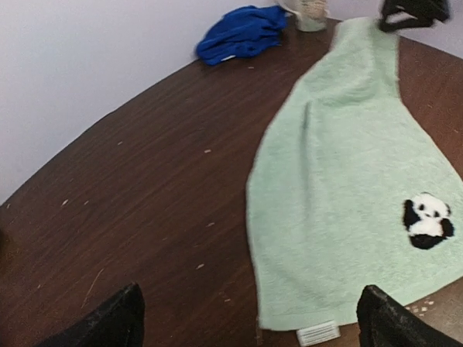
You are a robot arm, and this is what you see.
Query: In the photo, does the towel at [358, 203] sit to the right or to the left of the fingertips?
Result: right
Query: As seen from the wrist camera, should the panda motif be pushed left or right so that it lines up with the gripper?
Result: left
